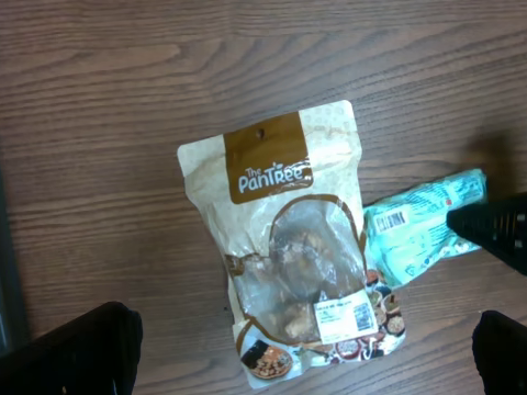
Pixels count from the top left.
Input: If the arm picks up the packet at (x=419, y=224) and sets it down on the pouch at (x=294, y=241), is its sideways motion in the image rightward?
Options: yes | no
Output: no
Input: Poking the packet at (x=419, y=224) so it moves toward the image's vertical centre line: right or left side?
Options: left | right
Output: right
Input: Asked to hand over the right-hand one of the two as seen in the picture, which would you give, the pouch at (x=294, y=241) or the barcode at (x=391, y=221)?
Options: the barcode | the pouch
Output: the barcode
